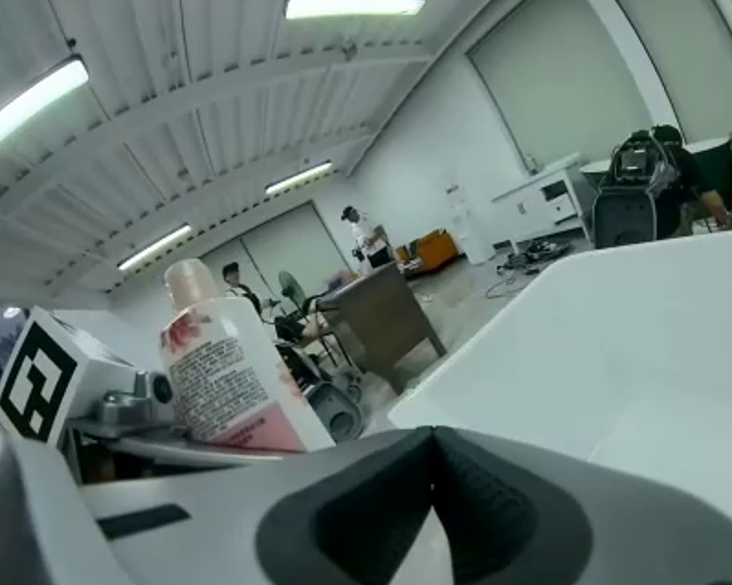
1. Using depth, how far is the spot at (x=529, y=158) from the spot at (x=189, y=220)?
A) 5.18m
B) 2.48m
A)
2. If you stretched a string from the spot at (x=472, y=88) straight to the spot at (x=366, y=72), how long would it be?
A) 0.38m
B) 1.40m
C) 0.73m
B)
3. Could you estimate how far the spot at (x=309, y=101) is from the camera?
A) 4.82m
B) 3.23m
B)
